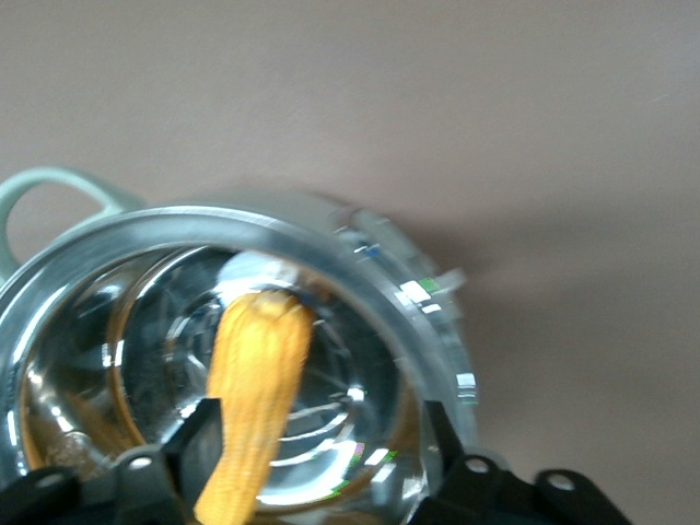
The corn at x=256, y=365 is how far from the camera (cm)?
The corn at x=256, y=365 sits about 24.1 cm away.

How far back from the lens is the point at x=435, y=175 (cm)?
Around 29.4 cm.

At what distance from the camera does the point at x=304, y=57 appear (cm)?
Close to 28.4 cm.

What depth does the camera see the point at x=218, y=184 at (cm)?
That's 30.2 cm.

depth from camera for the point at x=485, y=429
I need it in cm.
I'd estimate 32.9 cm.

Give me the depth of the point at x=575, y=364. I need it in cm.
I'd estimate 31.6 cm.

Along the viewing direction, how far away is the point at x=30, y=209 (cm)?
The depth is 31.3 cm.

